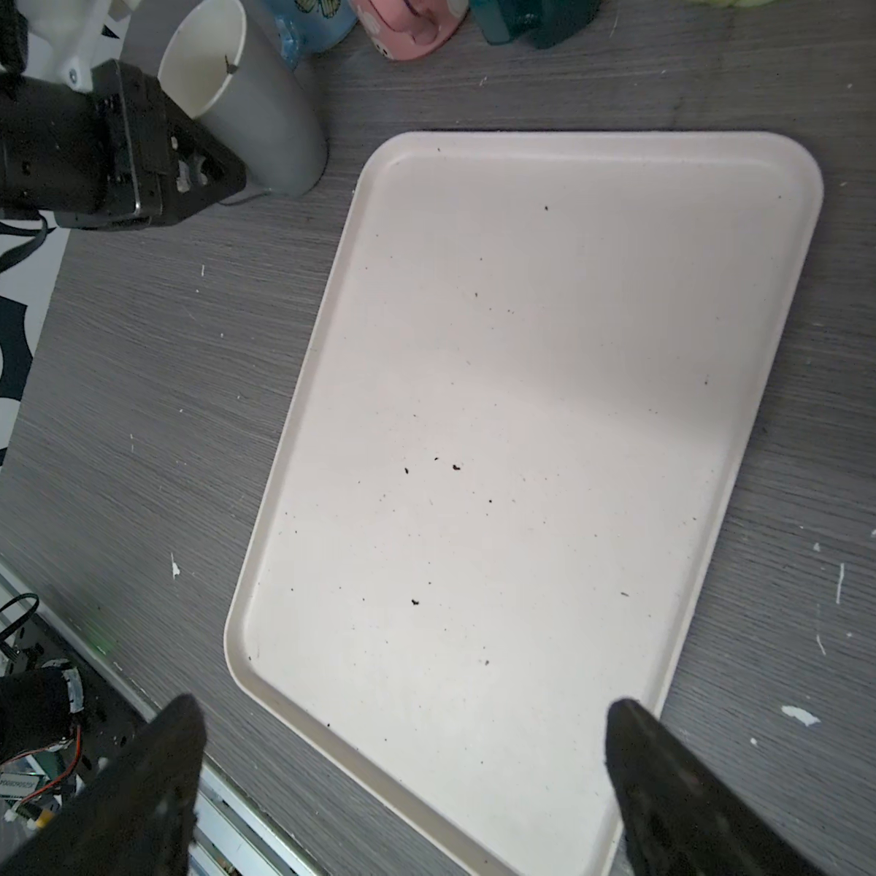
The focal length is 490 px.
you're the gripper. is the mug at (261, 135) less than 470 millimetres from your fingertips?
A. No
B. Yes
B
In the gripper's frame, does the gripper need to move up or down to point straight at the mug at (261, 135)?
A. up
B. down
A
